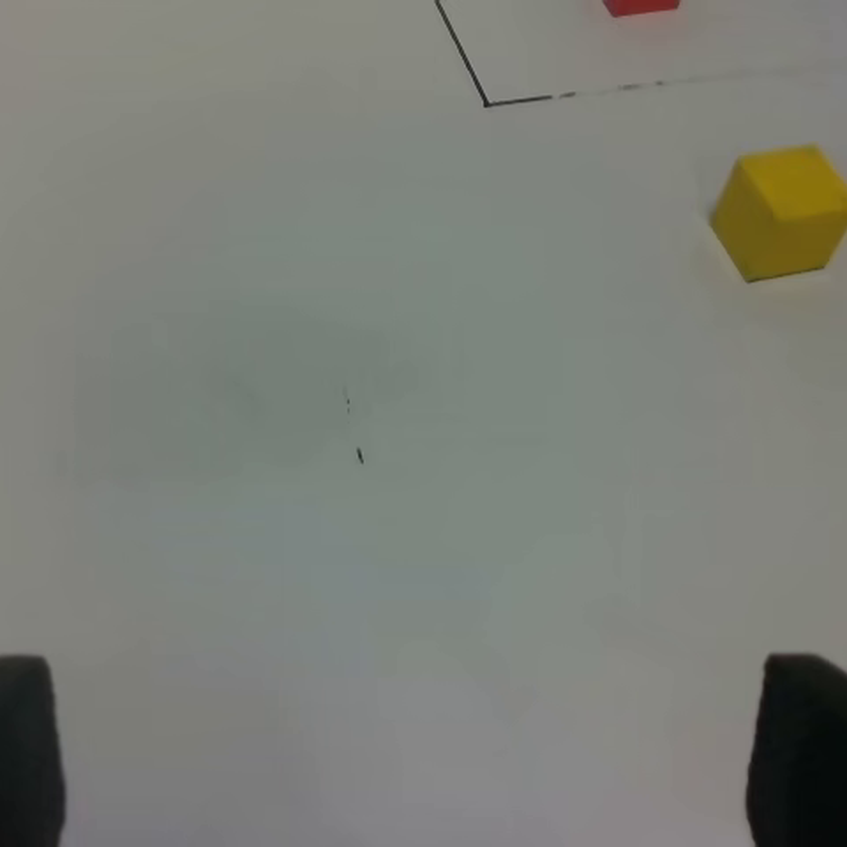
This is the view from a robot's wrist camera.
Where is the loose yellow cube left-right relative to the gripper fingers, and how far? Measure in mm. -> right by 161
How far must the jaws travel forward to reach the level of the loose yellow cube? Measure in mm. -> 339
